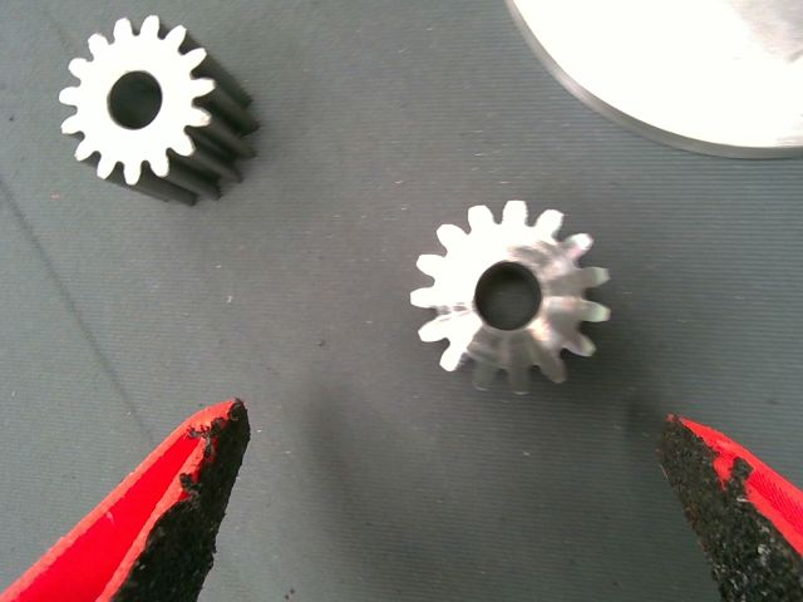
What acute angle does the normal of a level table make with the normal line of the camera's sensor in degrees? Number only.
9
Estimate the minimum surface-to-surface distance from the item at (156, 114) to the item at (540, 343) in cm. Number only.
6
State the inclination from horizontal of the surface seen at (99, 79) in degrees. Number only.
0
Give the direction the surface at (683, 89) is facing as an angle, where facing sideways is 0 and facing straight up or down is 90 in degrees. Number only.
88
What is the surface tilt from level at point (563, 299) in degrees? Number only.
2
